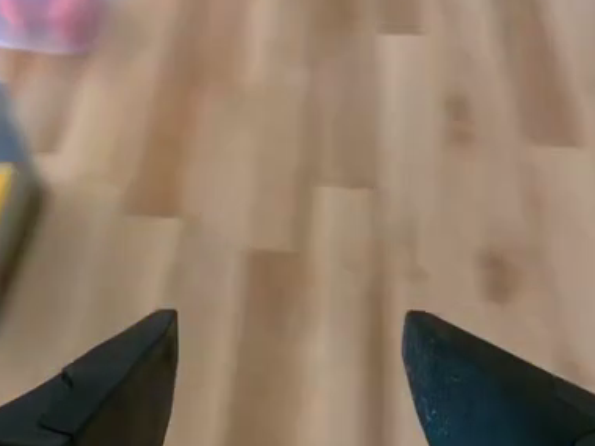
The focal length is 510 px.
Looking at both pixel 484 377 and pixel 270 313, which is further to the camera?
pixel 270 313

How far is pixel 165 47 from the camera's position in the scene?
38.7 centimetres

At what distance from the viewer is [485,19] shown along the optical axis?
414mm

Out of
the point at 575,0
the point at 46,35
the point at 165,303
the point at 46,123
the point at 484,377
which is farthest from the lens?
the point at 575,0

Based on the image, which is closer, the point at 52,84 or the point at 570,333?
the point at 570,333

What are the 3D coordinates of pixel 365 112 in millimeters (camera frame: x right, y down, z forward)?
(46, -76, 363)

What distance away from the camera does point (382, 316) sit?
0.949ft

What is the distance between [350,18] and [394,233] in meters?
0.192

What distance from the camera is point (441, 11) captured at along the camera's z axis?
416 mm

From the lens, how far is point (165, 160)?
13.24 inches

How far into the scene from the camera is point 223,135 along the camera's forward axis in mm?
348

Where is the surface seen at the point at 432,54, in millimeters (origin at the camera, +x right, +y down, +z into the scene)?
(99, -125, 393)

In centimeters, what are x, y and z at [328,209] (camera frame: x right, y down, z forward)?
(1.9, -0.8, 32.2)

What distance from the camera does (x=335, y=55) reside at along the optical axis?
1.276ft

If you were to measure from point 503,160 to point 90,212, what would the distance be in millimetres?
270

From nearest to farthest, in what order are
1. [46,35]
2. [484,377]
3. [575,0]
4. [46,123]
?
[484,377] → [46,123] → [46,35] → [575,0]

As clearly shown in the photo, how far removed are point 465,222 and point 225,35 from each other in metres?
0.227

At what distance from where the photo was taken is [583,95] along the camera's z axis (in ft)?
1.239

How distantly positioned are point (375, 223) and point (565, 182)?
0.416 feet

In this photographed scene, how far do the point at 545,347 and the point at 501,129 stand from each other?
0.151 meters

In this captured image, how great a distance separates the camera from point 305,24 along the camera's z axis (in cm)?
40.4

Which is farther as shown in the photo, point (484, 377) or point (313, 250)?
point (313, 250)

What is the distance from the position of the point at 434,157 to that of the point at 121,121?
8.46 inches
